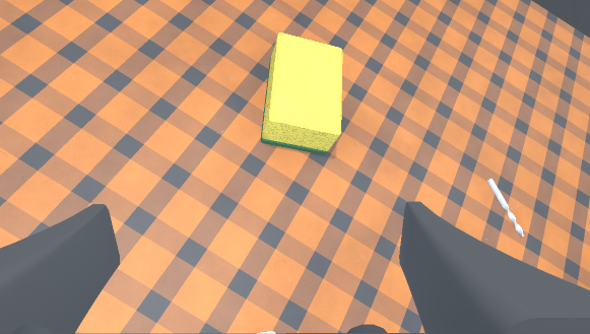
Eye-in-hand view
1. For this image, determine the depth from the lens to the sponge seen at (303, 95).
Maybe 0.297 m.
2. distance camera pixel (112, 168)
Somewhere near 0.270 m.
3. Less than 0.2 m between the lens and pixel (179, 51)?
No
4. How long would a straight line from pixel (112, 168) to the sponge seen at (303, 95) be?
I get 0.147 m.
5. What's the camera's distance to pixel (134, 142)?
Close to 0.282 m.
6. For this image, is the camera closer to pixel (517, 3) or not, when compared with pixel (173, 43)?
No
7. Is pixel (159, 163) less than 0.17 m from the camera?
No
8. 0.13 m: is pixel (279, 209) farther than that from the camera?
Yes
